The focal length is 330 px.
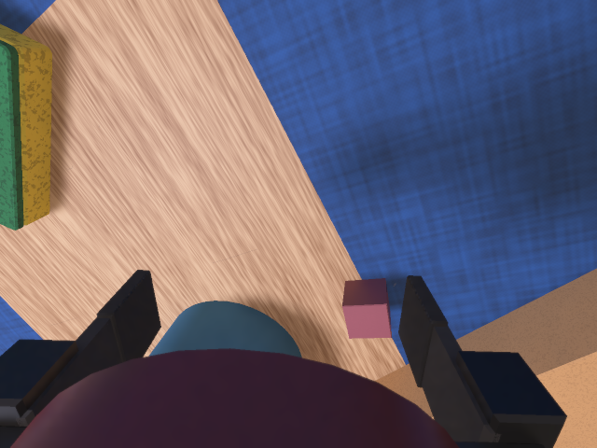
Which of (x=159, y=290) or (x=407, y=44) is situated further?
(x=159, y=290)

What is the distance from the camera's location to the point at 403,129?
16.5 cm

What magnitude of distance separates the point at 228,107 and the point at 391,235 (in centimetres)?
11.6

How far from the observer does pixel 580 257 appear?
0.579 ft

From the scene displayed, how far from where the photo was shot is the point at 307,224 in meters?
0.200

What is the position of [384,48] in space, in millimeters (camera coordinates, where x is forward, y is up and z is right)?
(151, 80, 39)

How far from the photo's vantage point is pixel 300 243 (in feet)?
0.678

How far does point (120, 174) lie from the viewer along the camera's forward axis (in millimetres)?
210

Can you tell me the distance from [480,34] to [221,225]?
167 millimetres

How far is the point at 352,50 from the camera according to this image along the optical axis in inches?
6.06

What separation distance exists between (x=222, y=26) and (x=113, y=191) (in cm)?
12.6

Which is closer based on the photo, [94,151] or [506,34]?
[506,34]

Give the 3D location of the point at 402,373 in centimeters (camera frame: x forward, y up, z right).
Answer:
(23.1, -10.4, 7.3)

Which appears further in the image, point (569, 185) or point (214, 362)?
point (569, 185)

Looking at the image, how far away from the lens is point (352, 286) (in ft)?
0.675

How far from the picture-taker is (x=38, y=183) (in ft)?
0.697

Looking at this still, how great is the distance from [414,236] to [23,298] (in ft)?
1.068
